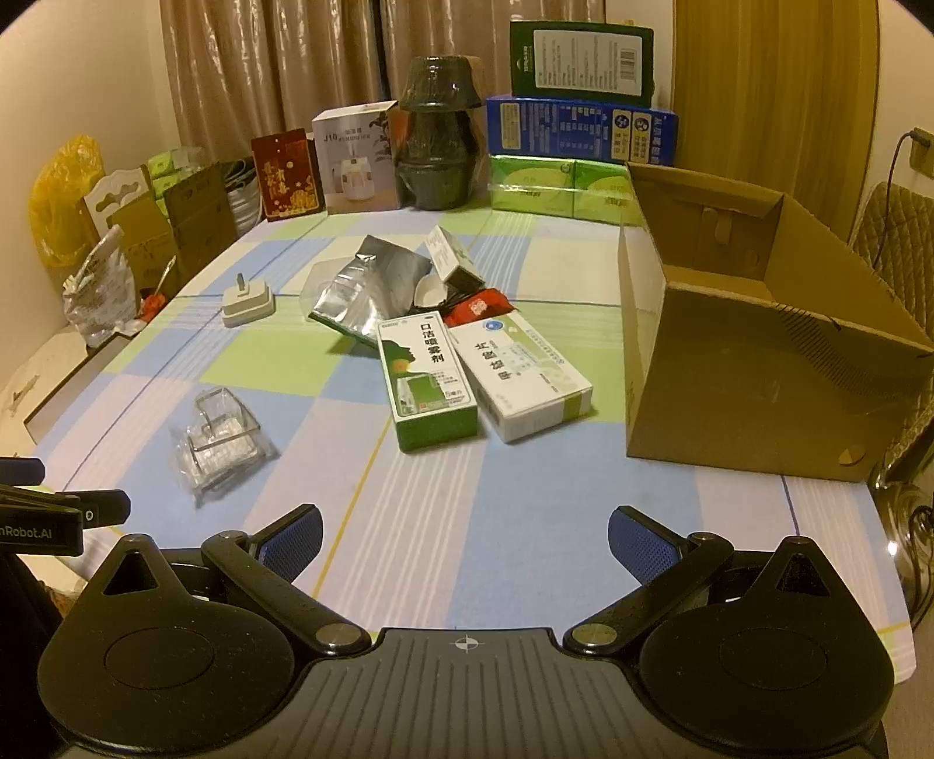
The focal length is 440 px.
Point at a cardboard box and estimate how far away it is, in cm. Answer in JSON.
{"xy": [773, 354], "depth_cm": 19.4}
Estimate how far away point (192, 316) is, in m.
0.467
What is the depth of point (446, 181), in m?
0.600
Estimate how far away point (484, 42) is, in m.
1.127
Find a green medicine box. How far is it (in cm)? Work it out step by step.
Position in the image: (432, 401)
Endpoints: (387, 388), (463, 371)
Apparent size = √((463 - 387)² + (388 - 371)²) = 78 px
Real size ≈ 5.3 cm
Depth = focal length · real size / apparent size = 440 · 5.3 / 78 = 29.9 cm
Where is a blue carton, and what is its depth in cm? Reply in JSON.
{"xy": [549, 127], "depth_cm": 51.6}
